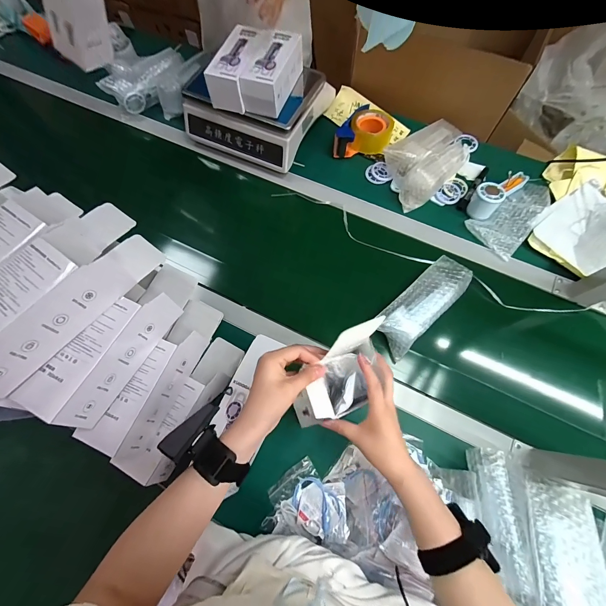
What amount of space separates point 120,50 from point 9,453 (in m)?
1.646

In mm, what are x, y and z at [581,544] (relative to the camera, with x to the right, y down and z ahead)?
(348, 302, 374)

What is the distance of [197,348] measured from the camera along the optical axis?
1.638 feet

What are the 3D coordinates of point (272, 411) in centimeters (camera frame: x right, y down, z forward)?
(-3.3, 11.8, 32.5)

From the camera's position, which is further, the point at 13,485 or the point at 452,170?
the point at 13,485

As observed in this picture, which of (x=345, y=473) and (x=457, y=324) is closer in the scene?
(x=345, y=473)

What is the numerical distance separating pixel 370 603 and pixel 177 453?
28.8 centimetres

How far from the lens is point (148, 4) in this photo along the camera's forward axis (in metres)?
1.322

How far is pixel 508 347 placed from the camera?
0.806 m

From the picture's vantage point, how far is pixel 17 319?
1.027 feet

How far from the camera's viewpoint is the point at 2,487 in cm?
130.9

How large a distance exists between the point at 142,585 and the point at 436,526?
29.0 centimetres

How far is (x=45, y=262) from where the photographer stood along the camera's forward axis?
0.339 metres

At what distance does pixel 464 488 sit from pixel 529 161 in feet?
3.317

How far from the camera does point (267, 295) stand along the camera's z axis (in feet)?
2.635

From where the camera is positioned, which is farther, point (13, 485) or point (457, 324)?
point (13, 485)

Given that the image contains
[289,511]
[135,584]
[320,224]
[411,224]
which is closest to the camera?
[135,584]

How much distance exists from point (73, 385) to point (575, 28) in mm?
1912

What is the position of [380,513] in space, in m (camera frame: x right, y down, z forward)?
(0.118, 0.319, 0.453)

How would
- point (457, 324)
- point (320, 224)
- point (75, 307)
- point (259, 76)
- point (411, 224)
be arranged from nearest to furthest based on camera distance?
1. point (75, 307)
2. point (259, 76)
3. point (411, 224)
4. point (320, 224)
5. point (457, 324)

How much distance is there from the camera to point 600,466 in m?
0.398

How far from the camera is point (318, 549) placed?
0.392 metres

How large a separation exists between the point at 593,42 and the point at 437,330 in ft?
4.105
